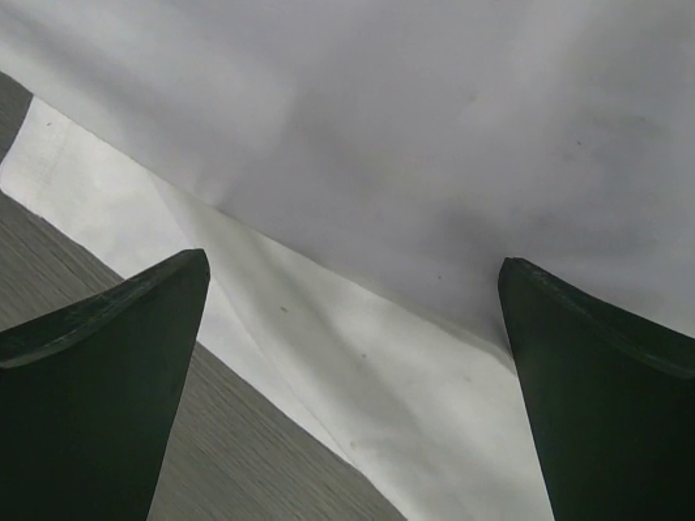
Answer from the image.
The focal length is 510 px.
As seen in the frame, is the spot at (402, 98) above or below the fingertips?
The spot at (402, 98) appears above the fingertips in the frame.
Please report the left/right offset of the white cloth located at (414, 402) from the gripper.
I'd say 2.3 cm right.
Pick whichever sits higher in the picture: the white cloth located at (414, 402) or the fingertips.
In the picture, the fingertips appear higher than the white cloth located at (414, 402).
